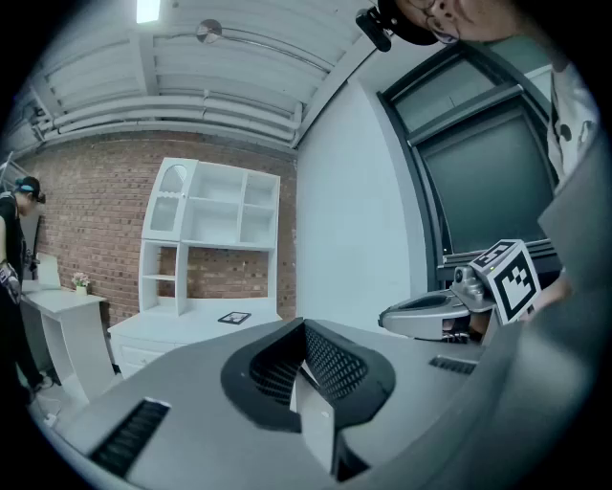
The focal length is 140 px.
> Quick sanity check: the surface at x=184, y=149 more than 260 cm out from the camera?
no
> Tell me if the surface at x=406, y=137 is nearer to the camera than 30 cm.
no
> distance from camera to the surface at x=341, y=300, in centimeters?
It's roughly 89 cm from the lens.
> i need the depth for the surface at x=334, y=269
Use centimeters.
Roughly 98 cm.
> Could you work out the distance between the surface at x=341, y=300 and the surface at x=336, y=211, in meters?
The distance is about 0.61 m.
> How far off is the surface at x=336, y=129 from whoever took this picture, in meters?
Looks like 1.05 m.
